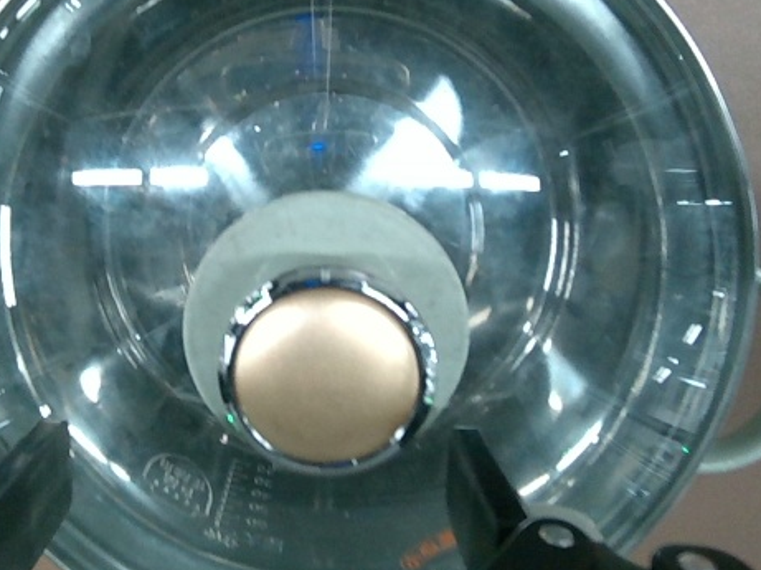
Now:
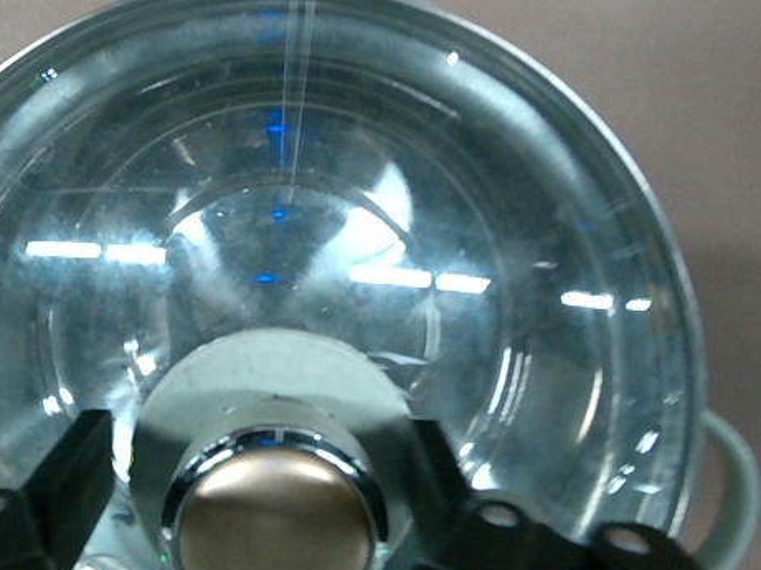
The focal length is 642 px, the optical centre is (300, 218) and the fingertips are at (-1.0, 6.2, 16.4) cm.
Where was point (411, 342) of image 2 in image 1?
[457, 238]
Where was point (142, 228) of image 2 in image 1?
[181, 150]
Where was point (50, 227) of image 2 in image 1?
[91, 156]
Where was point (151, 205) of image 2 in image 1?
[188, 125]
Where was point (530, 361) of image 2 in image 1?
[578, 251]
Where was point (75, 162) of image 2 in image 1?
[107, 87]
